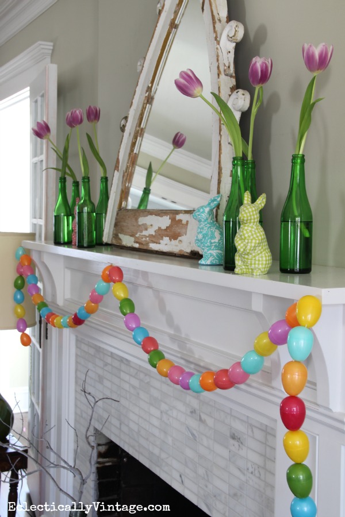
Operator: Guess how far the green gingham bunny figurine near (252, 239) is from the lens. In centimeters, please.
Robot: 155.2 cm.
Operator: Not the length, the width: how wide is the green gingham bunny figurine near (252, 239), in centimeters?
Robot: 5.8 cm.
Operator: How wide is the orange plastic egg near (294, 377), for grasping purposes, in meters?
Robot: 0.042 m.
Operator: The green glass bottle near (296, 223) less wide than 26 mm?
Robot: No.
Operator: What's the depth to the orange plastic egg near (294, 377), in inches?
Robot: 54.4 in.
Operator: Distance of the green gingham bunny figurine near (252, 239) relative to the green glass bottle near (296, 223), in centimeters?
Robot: 9.3 cm.
